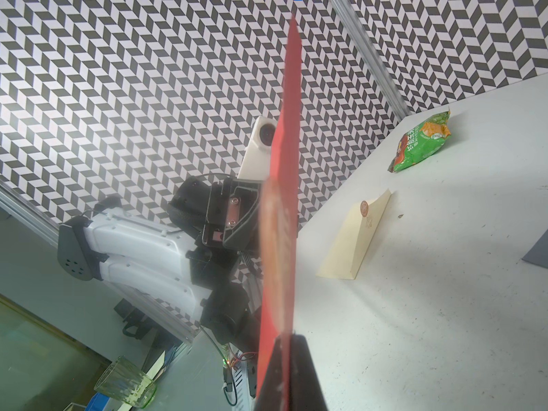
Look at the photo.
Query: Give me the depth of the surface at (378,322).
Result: Along the camera's viewing axis, the surface at (378,322) is 0.306 metres out.
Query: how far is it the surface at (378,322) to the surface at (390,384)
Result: The vector from the surface at (378,322) to the surface at (390,384) has a length of 0.073 metres.
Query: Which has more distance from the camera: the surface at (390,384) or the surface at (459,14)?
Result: Depth comparison of the surface at (459,14) and the surface at (390,384): the farther is the surface at (459,14).
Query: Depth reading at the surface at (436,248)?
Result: Relative to the camera, the surface at (436,248) sits at a depth of 0.322 metres.
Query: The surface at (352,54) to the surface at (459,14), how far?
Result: A string stretched from the surface at (352,54) to the surface at (459,14) would measure 0.270 metres.
